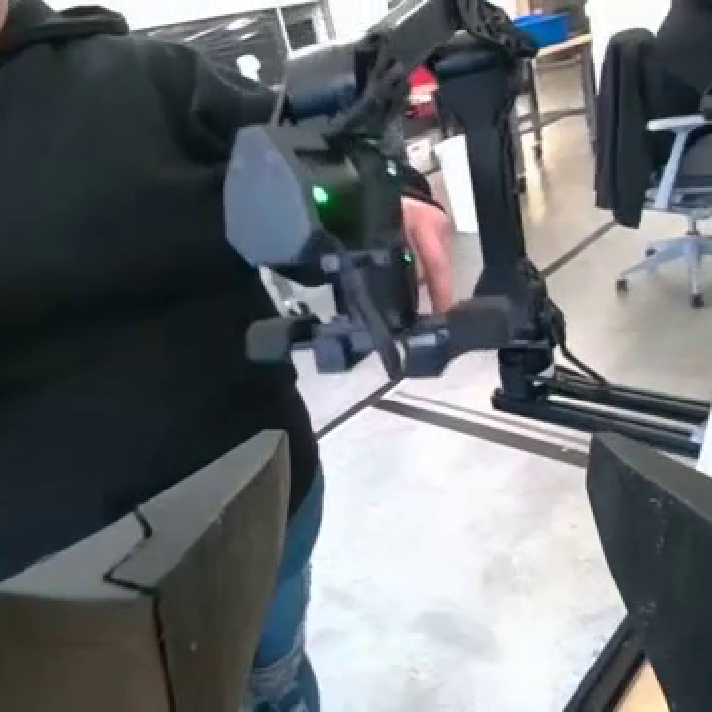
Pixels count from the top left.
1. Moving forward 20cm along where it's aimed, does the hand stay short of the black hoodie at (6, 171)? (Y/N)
Y
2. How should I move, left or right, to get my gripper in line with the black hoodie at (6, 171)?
left
